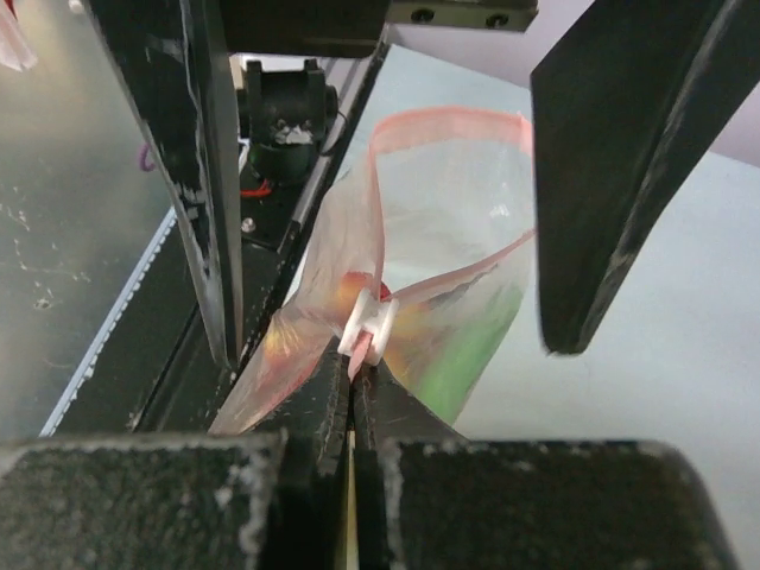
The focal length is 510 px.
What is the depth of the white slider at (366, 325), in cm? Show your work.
Real size ≈ 1.0 cm
Edge pixels: (349, 319), (389, 334)
Apparent size = √((389 - 349)² + (334 - 319)²) = 43 px
Depth = focal length × real size / apparent size = 510 × 1.0 / 43 = 11.9 cm
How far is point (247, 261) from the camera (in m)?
0.504
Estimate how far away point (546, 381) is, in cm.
49.5
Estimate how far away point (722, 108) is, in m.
0.090
